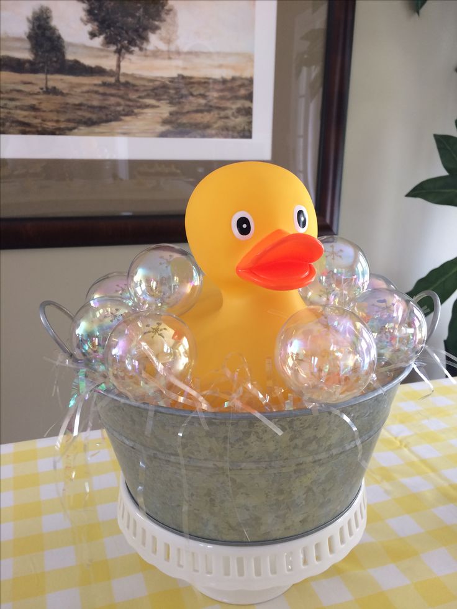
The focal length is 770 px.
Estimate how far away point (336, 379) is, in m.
0.664
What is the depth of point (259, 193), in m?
0.773
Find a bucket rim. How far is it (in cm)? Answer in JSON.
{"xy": [251, 416], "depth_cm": 63.4}
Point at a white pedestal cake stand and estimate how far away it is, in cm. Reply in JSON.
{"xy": [244, 560], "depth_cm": 72.3}
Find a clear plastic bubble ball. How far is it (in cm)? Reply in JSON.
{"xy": [326, 354], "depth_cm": 67.3}
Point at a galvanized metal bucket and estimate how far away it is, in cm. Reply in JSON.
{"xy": [245, 464], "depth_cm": 67.0}
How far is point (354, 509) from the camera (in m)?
0.778
